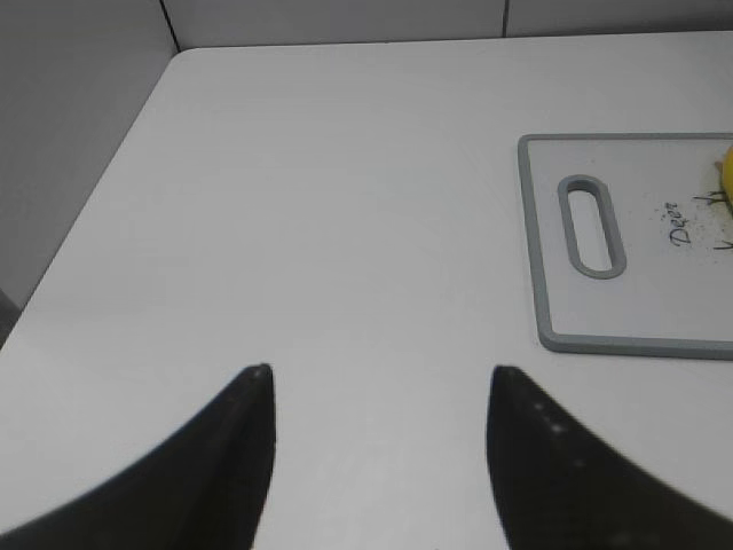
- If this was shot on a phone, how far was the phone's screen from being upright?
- ~50 deg
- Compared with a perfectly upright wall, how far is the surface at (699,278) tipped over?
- ~90 deg
